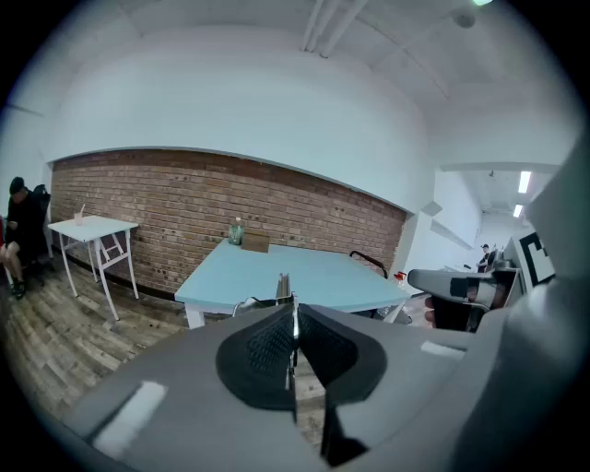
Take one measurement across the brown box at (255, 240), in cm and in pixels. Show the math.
True span ≈ 17.5 cm
Edges: (243, 238), (268, 242)
Span in pixels = √((268 − 243)² + (242 − 238)²) = 25 px
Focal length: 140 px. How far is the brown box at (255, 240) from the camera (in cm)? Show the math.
Distance = focal length × true span ÷ span in pixels = 140 × 17.5 ÷ 25 = 98.0 cm
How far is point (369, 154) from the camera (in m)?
1.120
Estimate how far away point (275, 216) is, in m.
1.166
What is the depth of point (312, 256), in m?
1.092
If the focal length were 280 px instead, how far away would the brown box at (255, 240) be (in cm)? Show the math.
Distance = focal length × true span ÷ span in pixels = 280 × 17.5 ÷ 25 = 196.0 cm
